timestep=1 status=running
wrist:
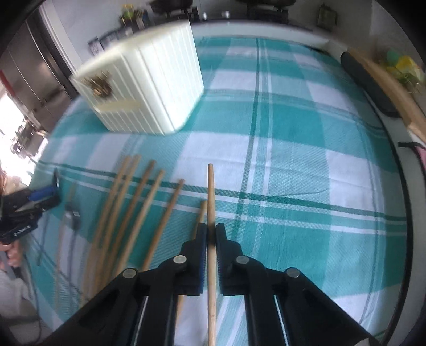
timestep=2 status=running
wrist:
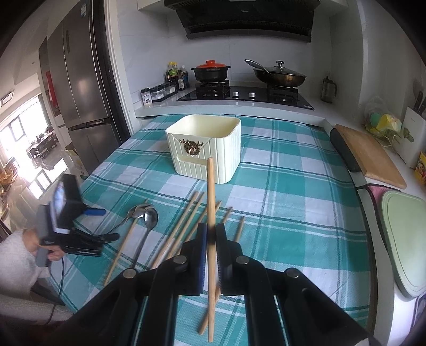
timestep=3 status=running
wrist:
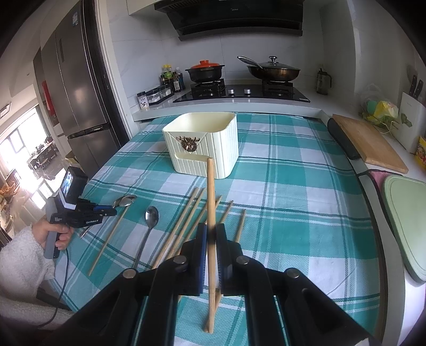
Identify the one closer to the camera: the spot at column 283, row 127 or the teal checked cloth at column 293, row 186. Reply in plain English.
The teal checked cloth at column 293, row 186 is in front.
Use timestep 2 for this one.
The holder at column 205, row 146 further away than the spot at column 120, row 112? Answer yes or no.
No.
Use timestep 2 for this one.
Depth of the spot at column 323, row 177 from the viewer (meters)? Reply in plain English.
About 0.383 m.
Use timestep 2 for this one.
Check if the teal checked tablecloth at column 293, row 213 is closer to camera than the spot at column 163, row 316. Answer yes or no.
No.
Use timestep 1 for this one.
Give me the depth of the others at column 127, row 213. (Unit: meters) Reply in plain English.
Somewhere near 0.170 m.
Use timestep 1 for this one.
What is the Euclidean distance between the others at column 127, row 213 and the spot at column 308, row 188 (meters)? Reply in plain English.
My estimate is 0.203 m.
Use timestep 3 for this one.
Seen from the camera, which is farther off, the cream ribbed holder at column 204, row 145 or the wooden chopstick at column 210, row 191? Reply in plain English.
The cream ribbed holder is more distant.
